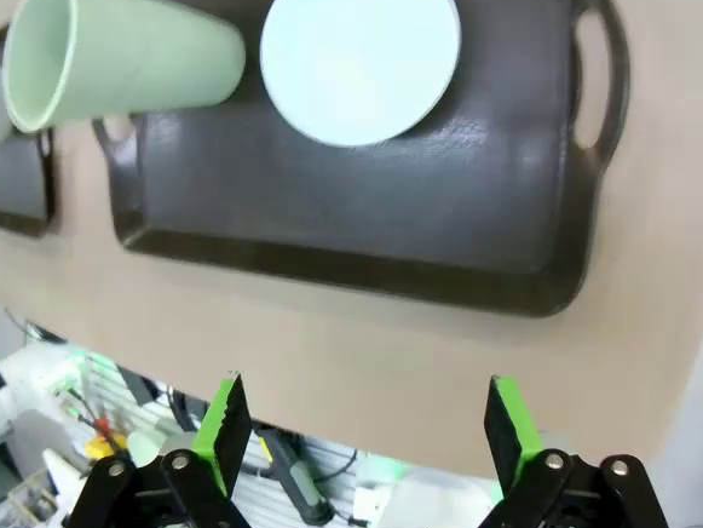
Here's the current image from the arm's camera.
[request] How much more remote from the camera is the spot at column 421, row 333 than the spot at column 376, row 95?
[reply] about 0.086 m
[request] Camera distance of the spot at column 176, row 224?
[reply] about 0.372 m
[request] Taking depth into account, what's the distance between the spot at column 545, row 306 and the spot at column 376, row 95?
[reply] about 0.159 m
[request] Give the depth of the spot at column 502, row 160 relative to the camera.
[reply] about 0.257 m
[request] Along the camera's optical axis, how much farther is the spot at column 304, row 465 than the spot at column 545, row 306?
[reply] about 0.322 m
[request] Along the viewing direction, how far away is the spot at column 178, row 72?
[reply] about 0.236 m
